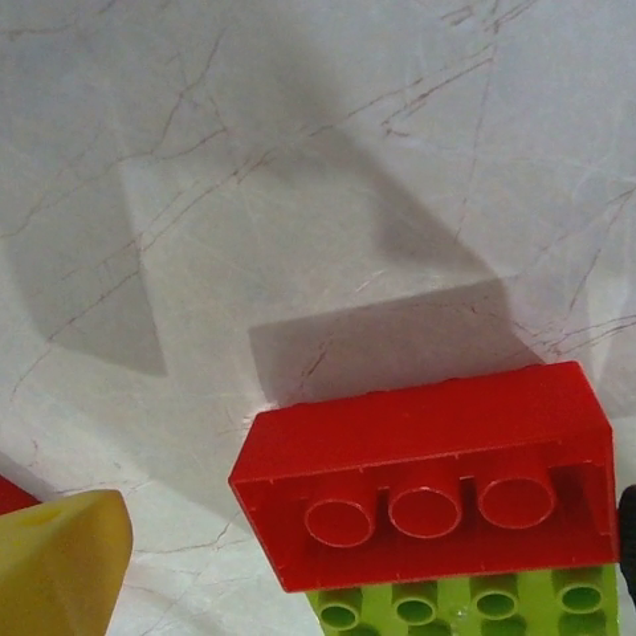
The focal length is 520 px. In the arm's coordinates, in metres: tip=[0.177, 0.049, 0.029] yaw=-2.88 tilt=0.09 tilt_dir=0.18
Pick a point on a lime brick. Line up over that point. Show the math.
Lime brick: at (477, 607)
Where the gripper would land: (373, 516)
Offset right in the picture ≈ 0.021 m
Offset up in the picture ≈ -0.023 m
Picture right, in the arm's axes = (cos(yaw), sin(yaw)) = (cos(-2.88), sin(-2.88)) = (-0.966, -0.259)
Picture up, in the arm's axes = (-sin(yaw), cos(yaw)) = (0.259, -0.966)
Move = offset right × picture right + offset up × picture up = 0.021 × (-0.966, -0.259) + (-0.023) × (0.259, -0.966) = (-0.026, 0.017) m
New position = tip + move = (0.177, 0.049) + (-0.026, 0.017) = (0.151, 0.066) m
Distance to move = √((-0.026)² + 0.017²) = 0.031 m
Already lined up (within 0.02 m)? 0.031 ≥ 0.02, so no
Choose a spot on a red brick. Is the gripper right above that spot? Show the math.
Red brick: at (425, 490)
Where the gripper would land: (373, 516)
Offset right in the picture ≈ 0.010 m
Offset up in the picture ≈ 0.009 m
Picture right, in the arm's axes = (cos(yaw), sin(yaw)) = (cos(-2.88), sin(-2.88)) = (-0.966, -0.259)
Picture up, in the arm's axes = (-sin(yaw), cos(yaw)) = (0.259, -0.966)
Move = offset right × picture right + offset up × picture up = 0.010 × (-0.966, -0.259) + 0.009 × (0.259, -0.966) = (-0.007, -0.011) m
New position = tip + move = (0.177, 0.049) + (-0.007, -0.011) = (0.170, 0.038) m
Distance to move = √((-0.007)² + (-0.011)²) = 0.013 m
Lined up (within 0.02 m)? 0.013 < 0.02, so yes
